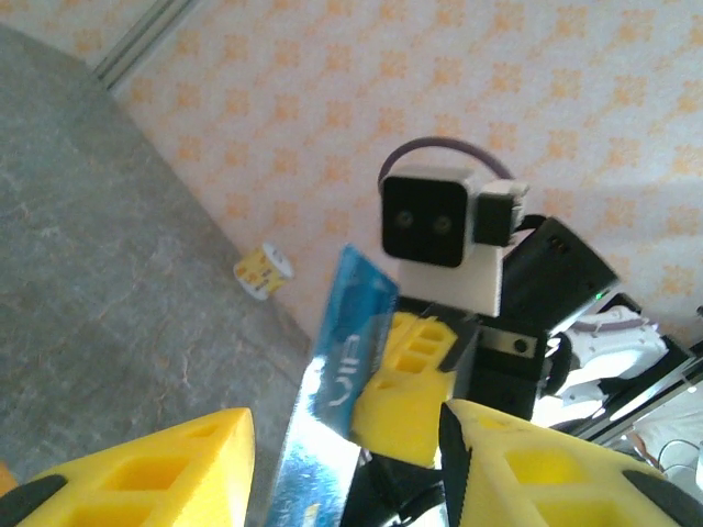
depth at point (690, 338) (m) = 0.699
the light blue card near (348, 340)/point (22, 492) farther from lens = light blue card near (348, 340)
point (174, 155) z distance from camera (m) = 0.807
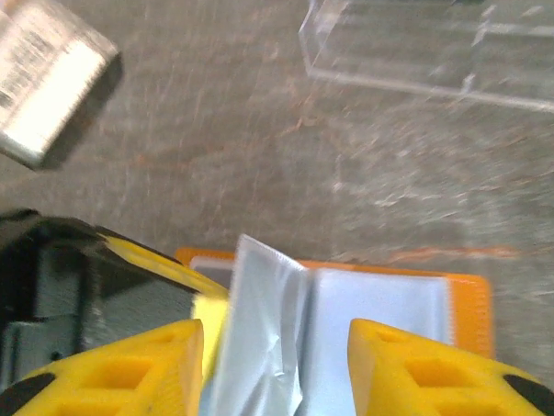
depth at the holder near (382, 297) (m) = 0.164
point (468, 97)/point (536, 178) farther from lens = point (468, 97)
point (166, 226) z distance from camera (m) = 0.230
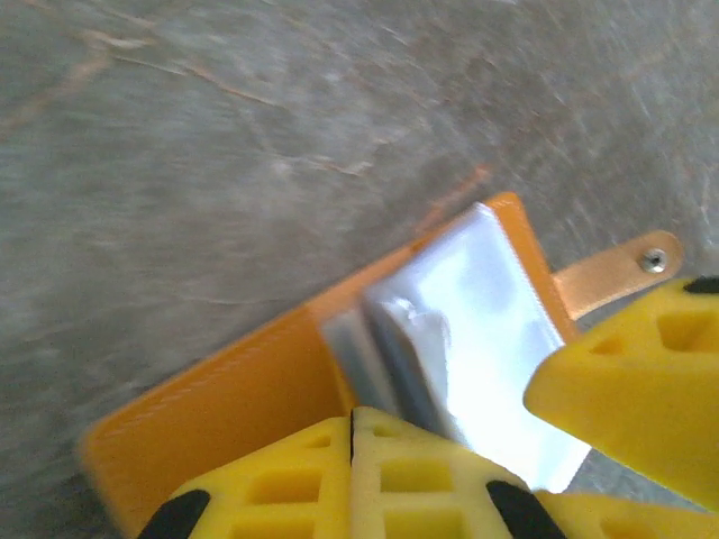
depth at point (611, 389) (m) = 0.081
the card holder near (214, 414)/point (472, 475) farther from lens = card holder near (214, 414)
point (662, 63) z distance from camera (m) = 0.290
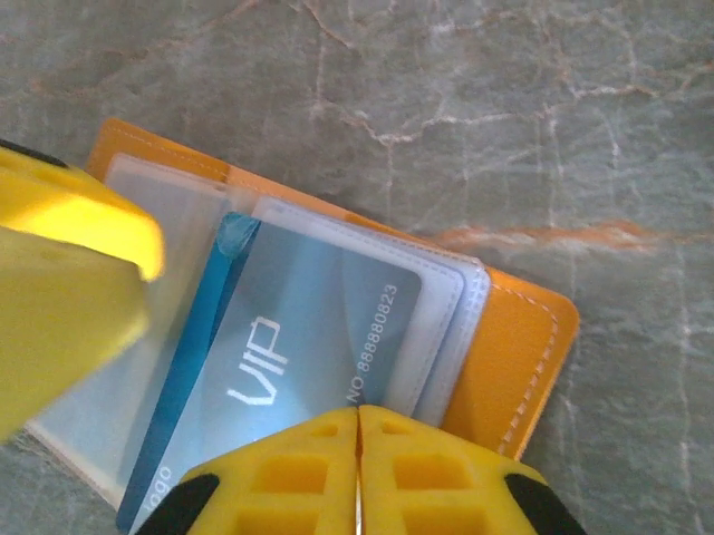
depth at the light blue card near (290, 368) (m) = 0.100
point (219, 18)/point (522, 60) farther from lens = point (219, 18)
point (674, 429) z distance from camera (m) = 0.079
